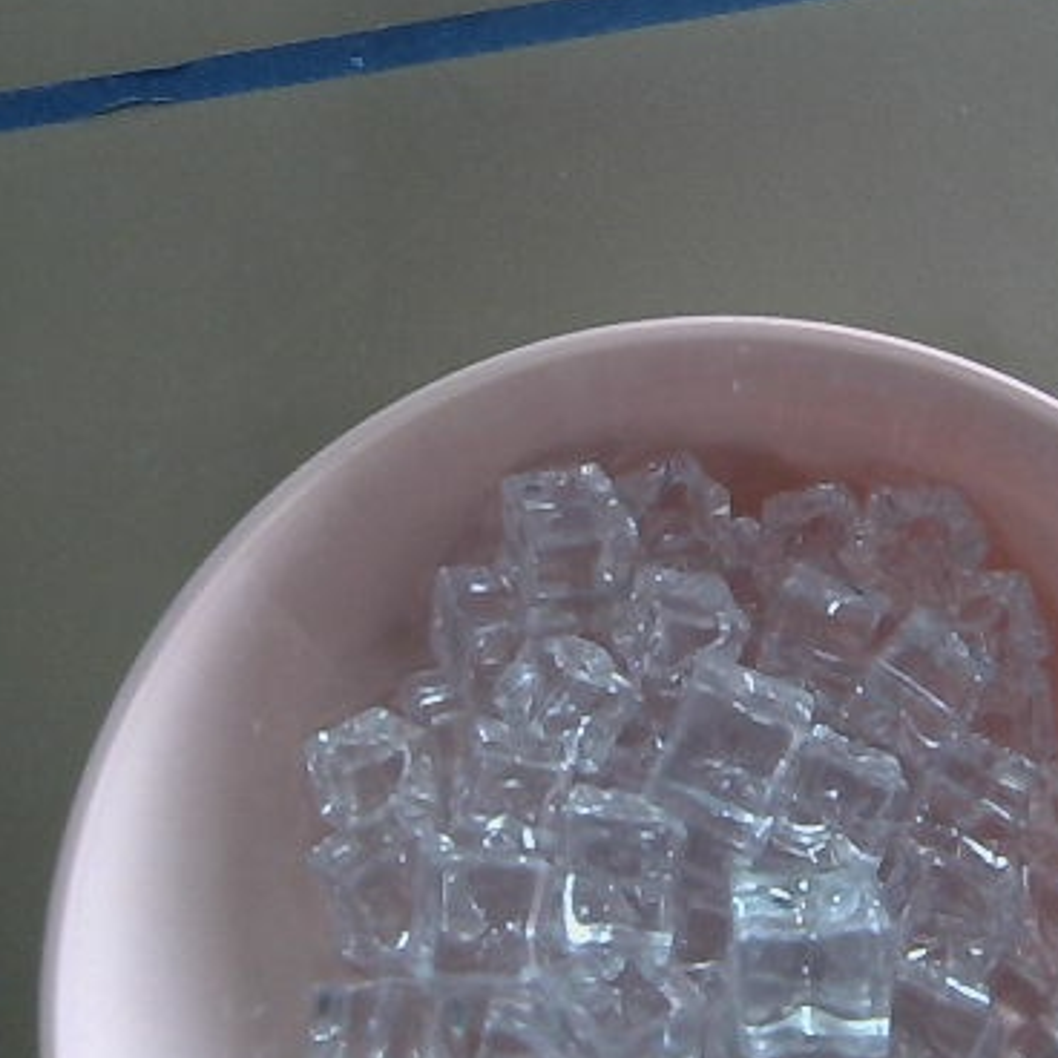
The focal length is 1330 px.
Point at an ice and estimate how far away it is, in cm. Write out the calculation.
Pixel: (809, 924)
Edge pixels: (731, 954), (892, 954)
Size in pixels = 892 − 731 = 161 px
True size ≈ 2.9 cm
Depth = focal length × true size ÷ size in pixels = 1330 × 2.9 ÷ 161 = 24.0 cm
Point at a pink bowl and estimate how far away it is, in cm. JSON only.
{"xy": [191, 924], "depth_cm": 23.1}
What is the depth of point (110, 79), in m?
0.322
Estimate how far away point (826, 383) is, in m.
0.212
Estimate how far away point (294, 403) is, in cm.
30.9
